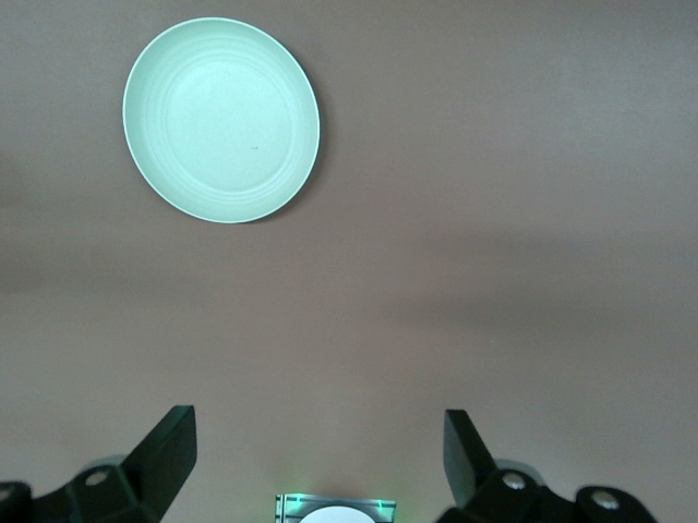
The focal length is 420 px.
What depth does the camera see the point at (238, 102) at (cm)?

49.6 cm.

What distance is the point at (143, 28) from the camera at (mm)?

478 mm.

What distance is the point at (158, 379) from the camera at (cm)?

61.4 cm.

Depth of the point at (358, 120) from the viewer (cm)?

50.7 cm.

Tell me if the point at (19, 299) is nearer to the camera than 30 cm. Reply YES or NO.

NO.

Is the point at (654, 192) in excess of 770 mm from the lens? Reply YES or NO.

NO.

